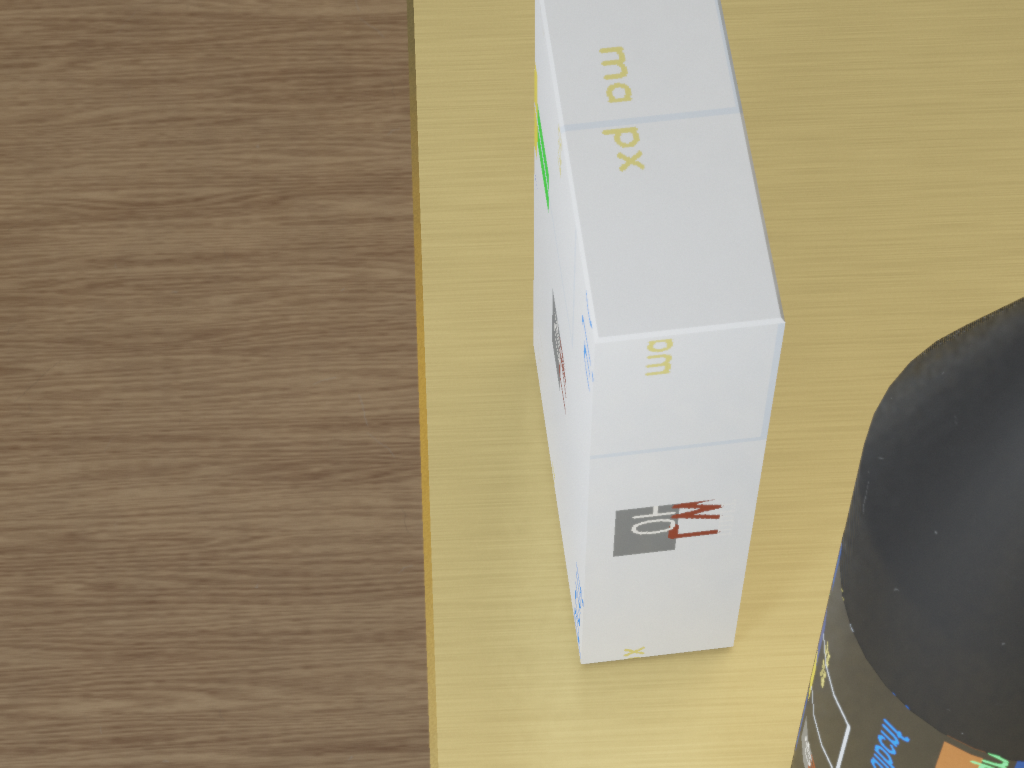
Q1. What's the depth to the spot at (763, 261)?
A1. I'd say 54.8 centimetres.

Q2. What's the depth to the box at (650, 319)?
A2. I'd say 54.2 centimetres.

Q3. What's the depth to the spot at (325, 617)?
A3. I'd say 160.0 centimetres.

